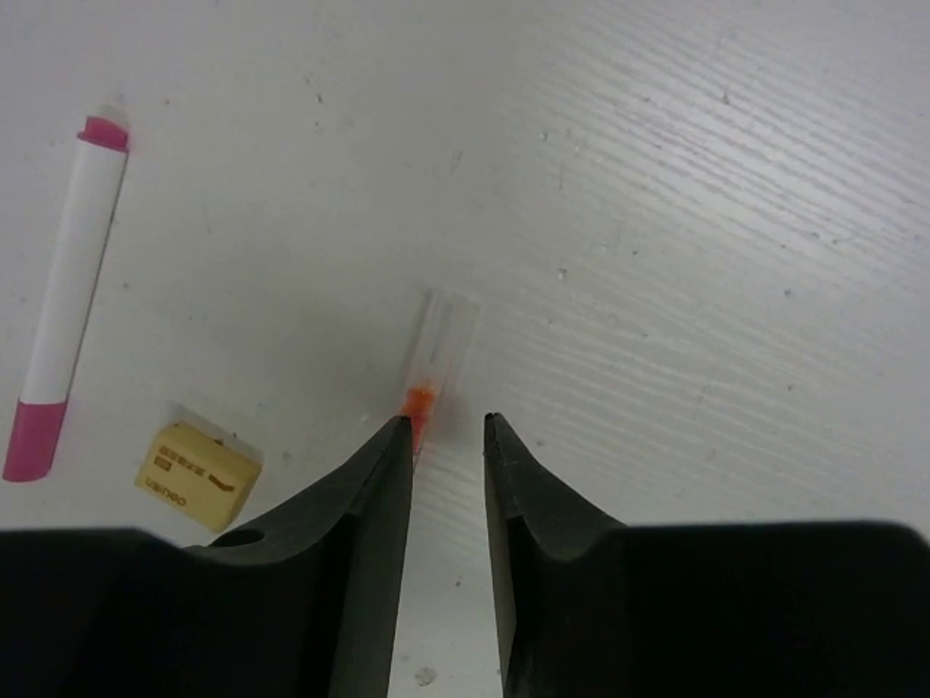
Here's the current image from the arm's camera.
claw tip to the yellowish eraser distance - 90 mm
